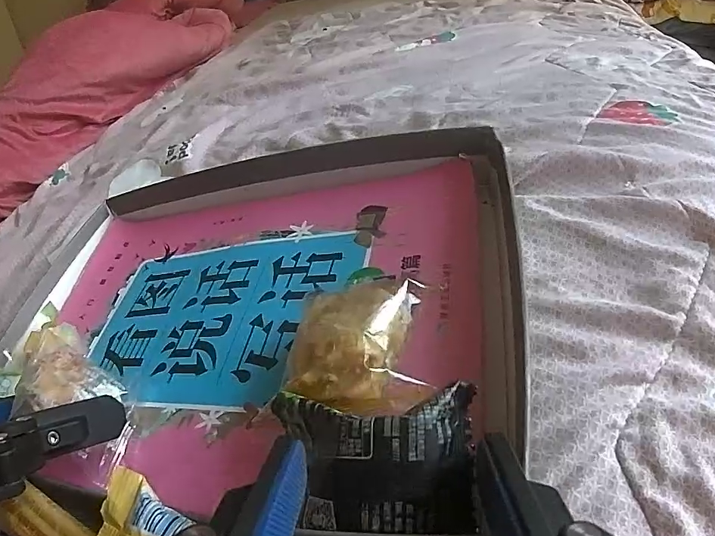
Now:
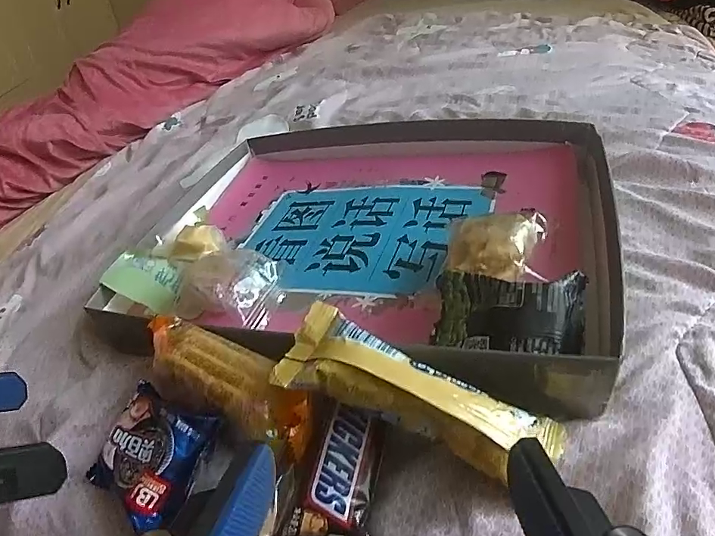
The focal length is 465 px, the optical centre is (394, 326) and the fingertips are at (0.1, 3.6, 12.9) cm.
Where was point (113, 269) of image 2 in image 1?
out of view
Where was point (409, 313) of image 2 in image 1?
[257, 435]
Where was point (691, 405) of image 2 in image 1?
[637, 530]
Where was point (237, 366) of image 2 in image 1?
[62, 534]
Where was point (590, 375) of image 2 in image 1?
out of view
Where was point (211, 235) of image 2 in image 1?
[60, 337]
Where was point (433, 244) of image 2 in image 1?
[291, 325]
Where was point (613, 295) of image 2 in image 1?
[518, 390]
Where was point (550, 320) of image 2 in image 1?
[414, 473]
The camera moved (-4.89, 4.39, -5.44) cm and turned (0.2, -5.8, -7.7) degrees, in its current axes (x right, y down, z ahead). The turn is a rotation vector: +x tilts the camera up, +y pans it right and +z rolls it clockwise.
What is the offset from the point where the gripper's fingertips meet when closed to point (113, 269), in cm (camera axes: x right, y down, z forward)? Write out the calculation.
Match in image 1: out of view, so can't triangulate
Estimated depth ≈ 26.8 cm
Right of the camera ≈ -18.8 cm
Down from the camera ≈ -3.8 cm
From the fingertips = (right, down, depth) − fingertips = (-18.8, -3.8, 26.8) − (0.1, 3.6, 12.9) = (-18.9, -7.4, 13.9) cm
Between the fingers? no
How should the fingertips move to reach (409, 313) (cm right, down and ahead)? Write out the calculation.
Match in image 1: (257, 435)
Lens distortion: small
With the camera's turn undone = (257, 435) rotated by (-0.2, 5.8, 7.7) degrees = (294, 418)
Parallax in x = 294 − 409 = -115 px
Pixels from centre = 294 − 394 = -100 px
Depth = (focal length × move right − pixels from centre × move ahead) / parallax = (465 × (-4.89) − (-100) × (-5.44)) / (-115) = (-2273.85 − 544) / (-115) = -2817.85 / (-115) = 24.5 cm
Right of the camera = (x − centre x) × depth / focal length = (409 − 394) × 24.5 / 465 = 0.8 cm
Down from the camera = (y − centre y) × depth / focal length = (313 − 326) × 24.5 / 465 = -0.7 cm
From the fingertips = (right, down, depth) − fingertips = (0.8, -0.7, 24.5) − (0.1, 3.6, 12.9) = (0.7, -4.3, 11.6) cm
Between the fingers? no
